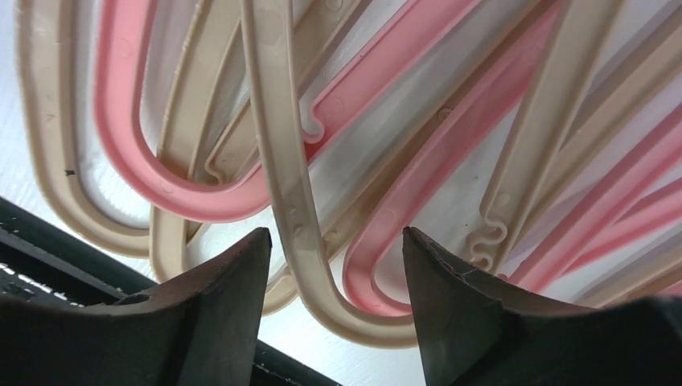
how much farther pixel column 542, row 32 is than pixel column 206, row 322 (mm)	52
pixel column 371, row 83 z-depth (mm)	137
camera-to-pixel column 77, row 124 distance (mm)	152
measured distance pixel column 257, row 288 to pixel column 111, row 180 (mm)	100
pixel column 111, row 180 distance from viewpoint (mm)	166
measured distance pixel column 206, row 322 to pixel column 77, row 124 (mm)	129
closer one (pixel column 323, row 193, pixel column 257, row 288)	pixel column 257, row 288
